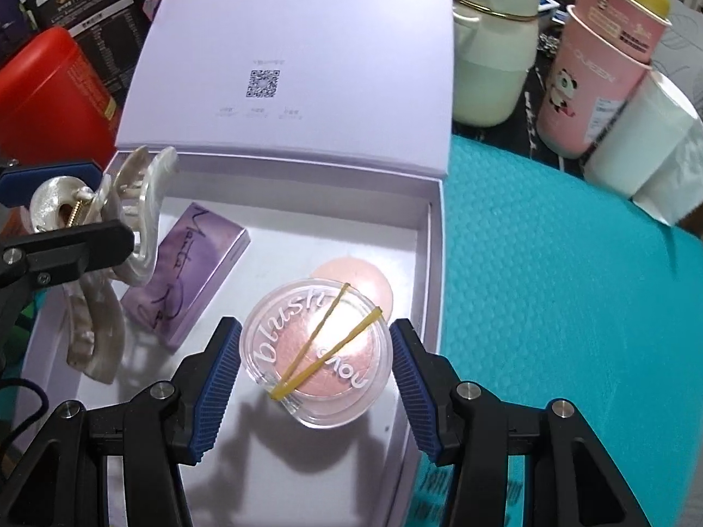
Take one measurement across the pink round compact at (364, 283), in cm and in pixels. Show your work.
Actual size ≈ 4.3 cm
Edge pixels: (327, 261), (393, 301)
Apparent size = sqrt((393 - 327)^2 + (301 - 261)^2) = 77 px
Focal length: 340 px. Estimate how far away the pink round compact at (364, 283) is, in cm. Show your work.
Distance from the camera = focal length * actual size / apparent size = 340 * 4.3 / 77 = 19.0 cm
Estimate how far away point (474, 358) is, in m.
0.177
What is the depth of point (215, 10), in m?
0.194
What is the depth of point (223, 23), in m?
0.192
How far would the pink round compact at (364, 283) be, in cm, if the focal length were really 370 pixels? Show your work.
Distance from the camera = focal length * actual size / apparent size = 370 * 4.3 / 77 = 20.7 cm
